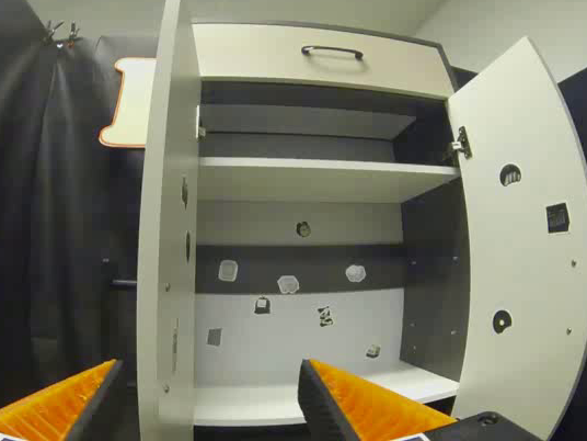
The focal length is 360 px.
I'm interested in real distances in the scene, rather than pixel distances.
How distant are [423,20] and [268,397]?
8.034 ft

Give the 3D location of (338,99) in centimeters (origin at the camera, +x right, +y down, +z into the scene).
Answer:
(9.2, -24.8, 60.7)

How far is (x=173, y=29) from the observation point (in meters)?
0.287

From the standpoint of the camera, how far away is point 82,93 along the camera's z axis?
0.766m

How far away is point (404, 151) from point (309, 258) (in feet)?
1.154

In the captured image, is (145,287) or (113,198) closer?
(145,287)

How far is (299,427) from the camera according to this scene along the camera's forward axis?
689 millimetres

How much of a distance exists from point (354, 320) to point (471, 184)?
41.4 centimetres

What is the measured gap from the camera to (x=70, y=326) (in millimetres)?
680

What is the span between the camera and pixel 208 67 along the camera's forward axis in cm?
51.3

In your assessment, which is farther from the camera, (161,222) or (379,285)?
(379,285)

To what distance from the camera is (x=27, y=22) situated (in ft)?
1.796

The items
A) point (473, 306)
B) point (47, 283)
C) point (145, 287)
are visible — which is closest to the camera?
point (145, 287)

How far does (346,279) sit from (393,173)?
0.983 feet

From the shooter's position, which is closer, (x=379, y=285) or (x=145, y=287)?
(x=145, y=287)

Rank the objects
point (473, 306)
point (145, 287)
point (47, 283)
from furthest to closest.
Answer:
1. point (47, 283)
2. point (473, 306)
3. point (145, 287)

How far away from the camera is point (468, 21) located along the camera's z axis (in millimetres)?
1514

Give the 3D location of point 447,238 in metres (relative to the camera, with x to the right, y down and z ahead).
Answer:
(0.301, 0.041, 0.633)

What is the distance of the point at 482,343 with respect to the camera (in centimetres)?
48.8

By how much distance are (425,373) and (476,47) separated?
5.851 ft

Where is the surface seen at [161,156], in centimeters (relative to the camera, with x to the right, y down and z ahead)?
(-9.8, -5.5, 24.5)

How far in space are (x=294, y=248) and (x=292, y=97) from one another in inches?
13.78

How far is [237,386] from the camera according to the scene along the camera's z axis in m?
0.613
